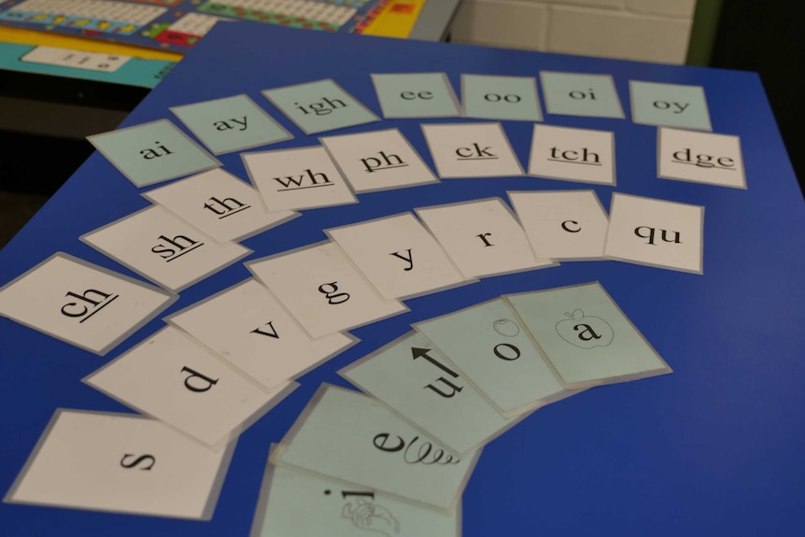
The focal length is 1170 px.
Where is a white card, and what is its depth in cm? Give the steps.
Location: (186, 388)
Opposite edges: (102, 367), (268, 410)
Apparent size = √((268 − 102)² + (410 − 367)²) = 171 px
Real size ≈ 9.8 cm
Distance from the camera = focal length × real size ÷ apparent size = 1170 × 9.8 ÷ 171 = 67.1 cm
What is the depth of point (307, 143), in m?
0.917
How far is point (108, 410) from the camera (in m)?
0.655
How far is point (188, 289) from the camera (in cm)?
74.7
